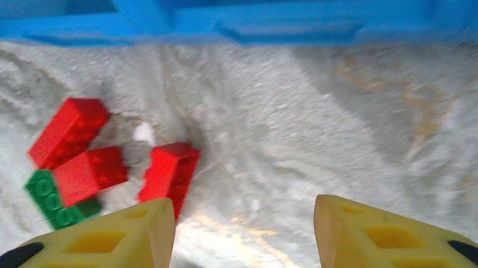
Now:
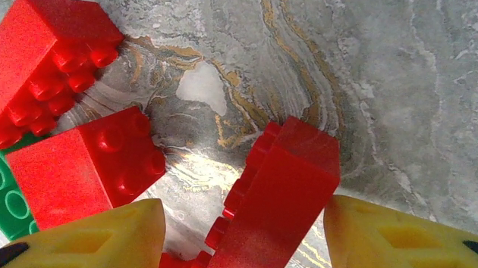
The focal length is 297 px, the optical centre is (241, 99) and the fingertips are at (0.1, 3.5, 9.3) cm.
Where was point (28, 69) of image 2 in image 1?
[66, 129]
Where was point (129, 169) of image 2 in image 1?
[108, 174]
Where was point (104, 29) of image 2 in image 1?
[101, 110]
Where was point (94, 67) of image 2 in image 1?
[96, 127]
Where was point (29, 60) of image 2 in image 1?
[67, 125]
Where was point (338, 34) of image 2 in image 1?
[195, 103]
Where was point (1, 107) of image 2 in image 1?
[52, 147]
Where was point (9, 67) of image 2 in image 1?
[58, 129]
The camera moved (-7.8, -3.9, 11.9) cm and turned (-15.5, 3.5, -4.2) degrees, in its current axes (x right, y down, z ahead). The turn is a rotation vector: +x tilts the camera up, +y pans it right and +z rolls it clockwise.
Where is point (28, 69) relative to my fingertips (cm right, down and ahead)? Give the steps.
Same point in image 1: (66, 129)
Lens distortion: small
Corrected for the turn = (66, 129) rotated by (15.5, -3.5, 4.2) degrees = (39, 33)
Parallax in y = 33 - 69 = -36 px
Pixels from centre = 33 - 99 = -66 px
Depth = (focal length * move down - pixels from centre * move ahead) / parallax = (297 * (-3.9) - (-66) * 11.9) / (-36) = (-1158.3 - (-785.4)) / (-36) = -372.9 / (-36) = 10.4 cm
Right of the camera = (x - centre x) * depth / focal length = (28 - 241) * 10.4 / 297 = -7.5 cm
Down from the camera = (y - centre y) * depth / focal length = (69 - 99) * 10.4 / 297 = -1.1 cm
Offset = (right, down, depth) - fingertips = (-7.5, -1.1, 10.4) - (0.1, 3.5, 9.3) = (-7.6, -4.6, 1.1) cm
Would closing now pinch that exact spot? no
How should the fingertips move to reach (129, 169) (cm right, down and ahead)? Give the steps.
Same point in image 1: (108, 174)
Lens distortion: small
Corrected for the turn = (108, 174) rotated by (15.5, -3.5, 4.2) degrees = (87, 83)
Parallax in y = 83 - 169 = -86 px
Pixels from centre = 83 - 99 = -16 px
Depth = (focal length * move down - pixels from centre * move ahead) / parallax = (297 * (-3.9) - (-16) * 11.9) / (-86) = (-1158.3 - (-190.4)) / (-86) = -967.9 / (-86) = 11.3 cm
Right of the camera = (x - centre x) * depth / focal length = (129 - 241) * 11.3 / 297 = -4.3 cm
Down from the camera = (y - centre y) * depth / focal length = (169 - 99) * 11.3 / 297 = 2.7 cm
Offset = (right, down, depth) - fingertips = (-4.3, 2.7, 11.3) - (0.1, 3.5, 9.3) = (-4.4, -0.8, 2.0) cm
Would closing now pinch that exact spot? no
